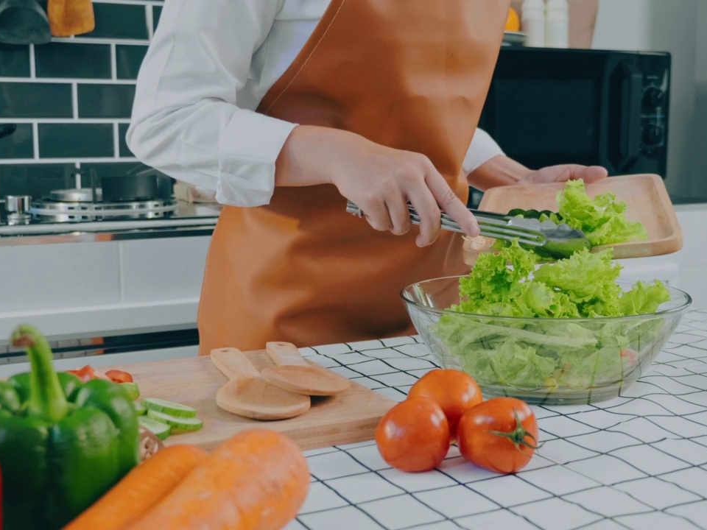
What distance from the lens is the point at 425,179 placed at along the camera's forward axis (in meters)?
0.93

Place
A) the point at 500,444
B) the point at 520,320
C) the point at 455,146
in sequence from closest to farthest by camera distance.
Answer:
1. the point at 500,444
2. the point at 520,320
3. the point at 455,146

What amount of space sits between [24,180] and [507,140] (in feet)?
4.16

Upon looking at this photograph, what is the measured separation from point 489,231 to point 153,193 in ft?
4.09

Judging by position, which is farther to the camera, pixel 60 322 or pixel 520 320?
pixel 60 322

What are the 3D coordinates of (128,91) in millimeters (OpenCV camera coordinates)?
(-610, -470, 2296)

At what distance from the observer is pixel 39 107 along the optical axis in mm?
2200

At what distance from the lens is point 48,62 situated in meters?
2.19

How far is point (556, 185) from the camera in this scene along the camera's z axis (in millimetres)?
1399

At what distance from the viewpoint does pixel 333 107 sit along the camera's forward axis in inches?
46.6

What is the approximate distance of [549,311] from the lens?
876 millimetres

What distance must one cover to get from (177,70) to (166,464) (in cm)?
67

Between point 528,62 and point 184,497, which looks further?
point 528,62

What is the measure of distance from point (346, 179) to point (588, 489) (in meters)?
0.45

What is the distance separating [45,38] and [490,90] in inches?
45.0

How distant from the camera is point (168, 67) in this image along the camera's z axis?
1077mm

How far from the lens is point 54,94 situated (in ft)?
7.26

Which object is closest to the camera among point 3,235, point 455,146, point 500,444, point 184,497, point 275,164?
point 184,497

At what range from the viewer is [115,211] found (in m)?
1.94

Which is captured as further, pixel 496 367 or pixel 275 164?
pixel 275 164

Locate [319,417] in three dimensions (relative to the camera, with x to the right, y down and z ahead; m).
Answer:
(-0.03, 0.14, 0.79)

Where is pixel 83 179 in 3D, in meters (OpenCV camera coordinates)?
(-0.72, -0.23, 2.25)

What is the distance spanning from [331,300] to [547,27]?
164 centimetres
